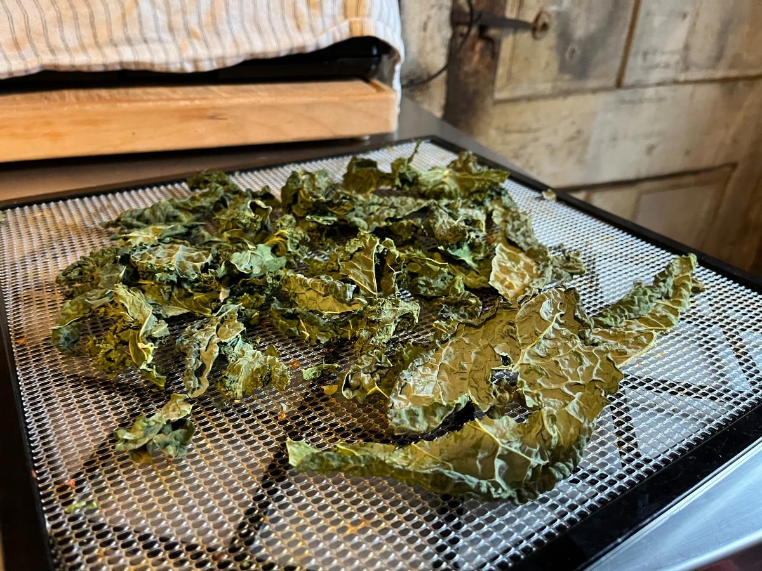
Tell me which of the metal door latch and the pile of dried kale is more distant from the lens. metal door latch
